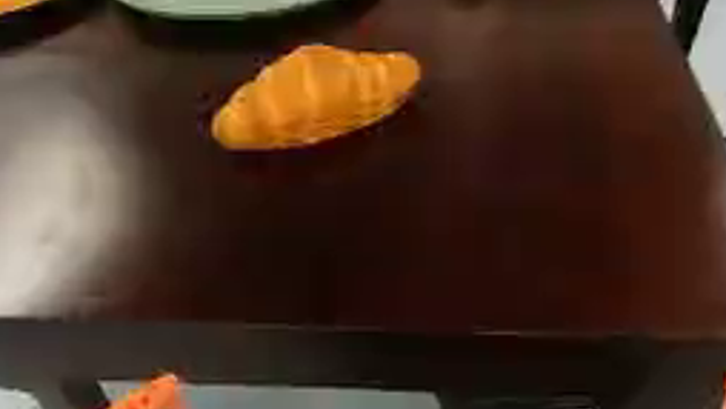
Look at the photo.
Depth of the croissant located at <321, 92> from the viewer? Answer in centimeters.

42.0 cm.

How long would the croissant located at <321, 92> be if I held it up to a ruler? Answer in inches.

5.3 in.

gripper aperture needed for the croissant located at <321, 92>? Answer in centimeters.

5.6 cm.

